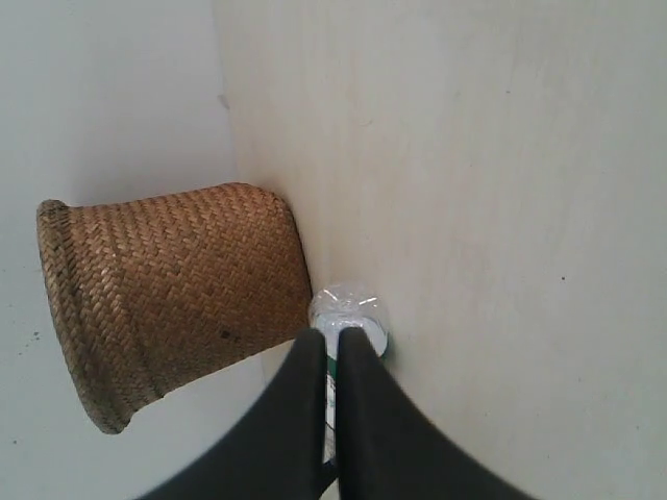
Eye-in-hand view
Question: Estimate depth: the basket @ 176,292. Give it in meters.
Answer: 0.488 meters

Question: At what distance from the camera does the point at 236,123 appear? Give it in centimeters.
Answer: 65.6 centimeters

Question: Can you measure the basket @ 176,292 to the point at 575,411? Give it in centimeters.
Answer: 36.0 centimeters

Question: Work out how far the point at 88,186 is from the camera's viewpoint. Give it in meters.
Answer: 0.627 meters

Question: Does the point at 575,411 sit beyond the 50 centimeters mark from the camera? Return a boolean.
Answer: false

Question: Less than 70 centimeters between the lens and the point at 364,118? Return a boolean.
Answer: true

